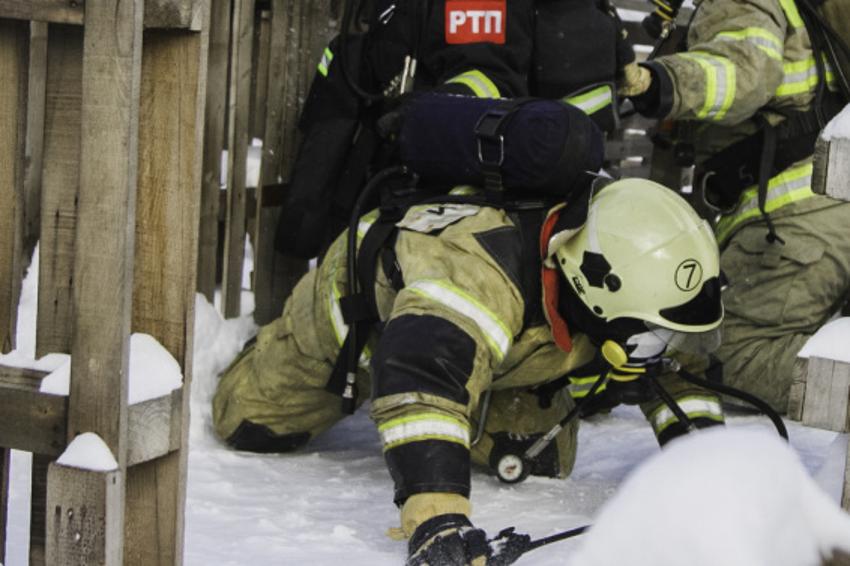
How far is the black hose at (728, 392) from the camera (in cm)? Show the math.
Opposite edges: (680, 367), (788, 432)
Actual size ≈ 36.6 cm
Size in pixels = √((788 - 680)² + (432 - 367)²) = 126 px
Focal length ≈ 1340 px
Depth = focal length × actual size / size in pixels = 1340 × 36.6 / 126 = 389.2 cm
